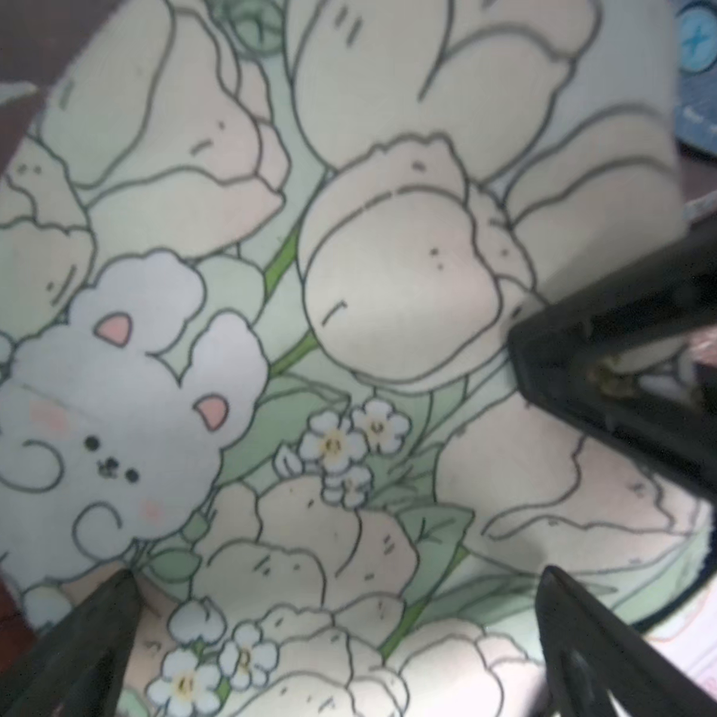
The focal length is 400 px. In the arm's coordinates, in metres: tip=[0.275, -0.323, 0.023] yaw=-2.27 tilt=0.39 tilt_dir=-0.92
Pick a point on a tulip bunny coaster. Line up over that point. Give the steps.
Tulip bunny coaster: pixel (299, 190)
Going straight down, the gripper lands at: (334, 569)
Error right in the picture: about -0.008 m
Error up in the picture: about 0.085 m
Picture right, in the arm's axes = (cos(yaw), sin(yaw)) = (cos(-2.27), sin(-2.27)) = (-0.644, -0.765)
Picture up, in the arm's axes = (-sin(yaw), cos(yaw)) = (0.765, -0.644)
Move = error right * picture right + error up * picture up = -0.008 * (-0.644, -0.765) + 0.085 * (0.765, -0.644) = (0.070, -0.049) m
Goal = tip + move = (0.275, -0.323) + (0.070, -0.049) = (0.345, -0.372) m
Distance to move = sqrt(0.070^2 + (-0.049)^2) = 0.085 m
Lined up already (within 0.02 m)? 0.085 >= 0.02, so no
